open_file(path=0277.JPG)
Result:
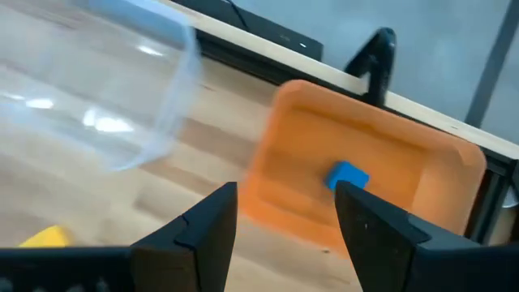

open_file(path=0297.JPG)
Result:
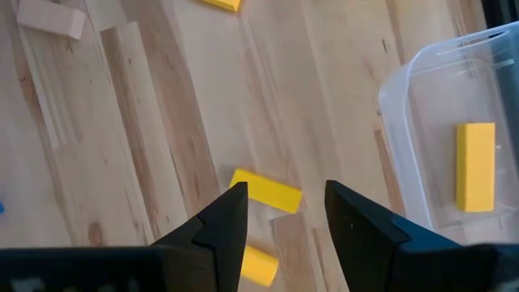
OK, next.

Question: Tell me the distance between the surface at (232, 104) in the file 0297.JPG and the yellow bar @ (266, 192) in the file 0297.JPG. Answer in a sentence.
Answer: My estimate is 10.3 cm.

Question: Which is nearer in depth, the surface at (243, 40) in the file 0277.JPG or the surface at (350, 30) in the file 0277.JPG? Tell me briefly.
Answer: Should be the surface at (243, 40) in the file 0277.JPG.

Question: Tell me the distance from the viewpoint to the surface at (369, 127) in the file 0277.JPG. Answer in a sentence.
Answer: It's about 27.6 cm away.

